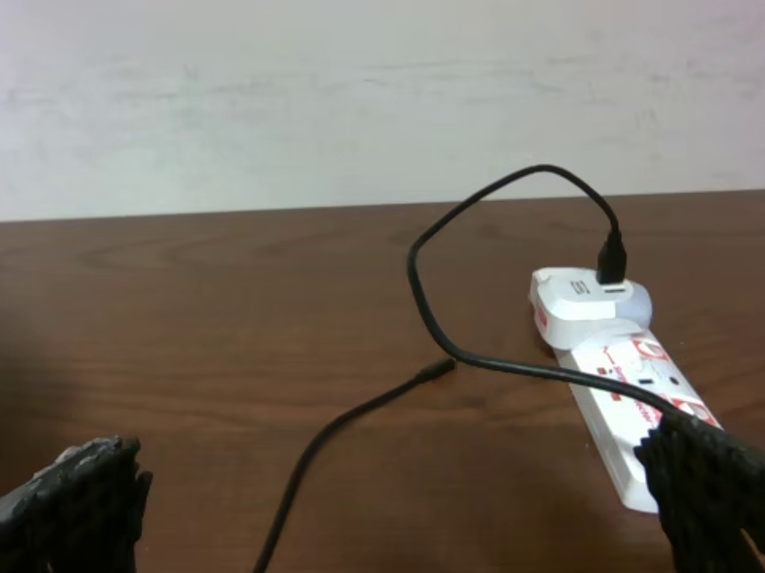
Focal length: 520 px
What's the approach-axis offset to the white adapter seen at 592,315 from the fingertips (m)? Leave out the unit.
0.220
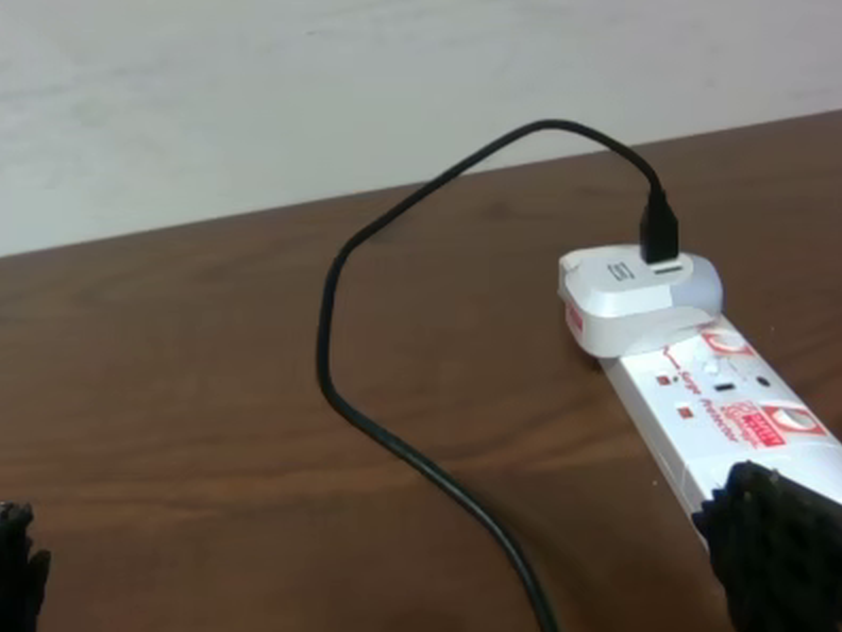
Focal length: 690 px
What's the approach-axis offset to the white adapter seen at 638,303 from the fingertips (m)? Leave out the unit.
0.224
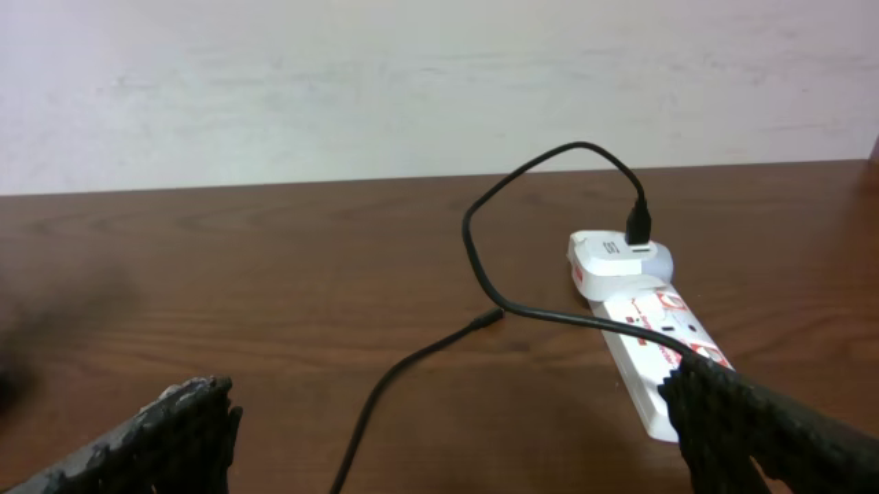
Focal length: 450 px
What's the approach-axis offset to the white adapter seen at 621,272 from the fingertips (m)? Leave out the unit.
0.219
